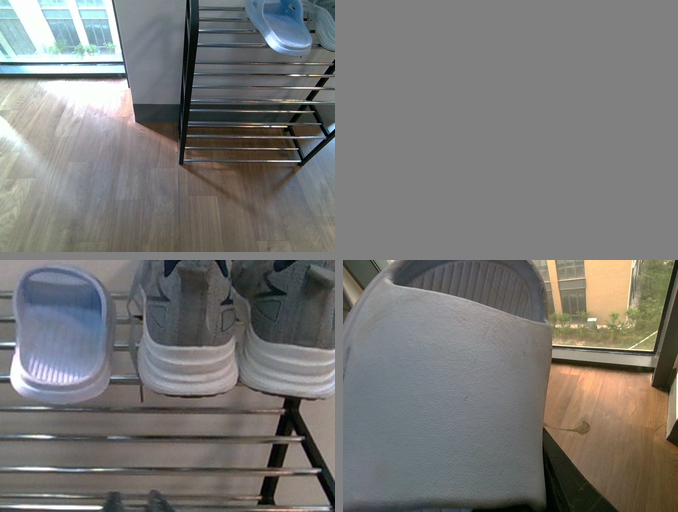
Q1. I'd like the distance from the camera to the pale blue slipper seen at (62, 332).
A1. 47.0 cm.

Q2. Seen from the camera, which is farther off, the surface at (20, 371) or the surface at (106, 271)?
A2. The surface at (106, 271).

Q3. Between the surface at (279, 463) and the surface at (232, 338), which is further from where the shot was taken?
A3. The surface at (279, 463).

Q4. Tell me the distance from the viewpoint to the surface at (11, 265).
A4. 57.7 cm.

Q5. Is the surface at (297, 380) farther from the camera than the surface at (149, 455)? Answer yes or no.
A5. No.

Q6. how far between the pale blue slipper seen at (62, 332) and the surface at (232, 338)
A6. 16.1 cm.

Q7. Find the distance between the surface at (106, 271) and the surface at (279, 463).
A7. 37.0 cm.

